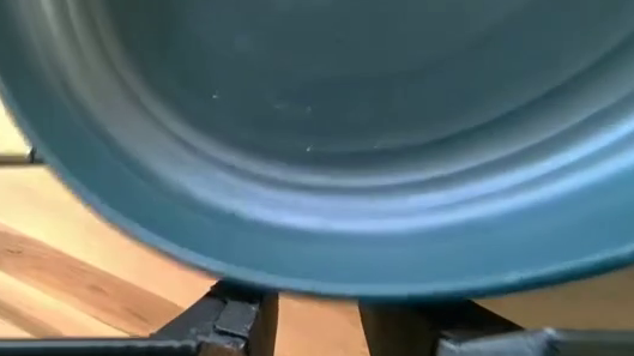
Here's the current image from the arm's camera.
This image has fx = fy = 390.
From the fingertips, the distance to the round dark plate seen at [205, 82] comes to 6.1 cm.
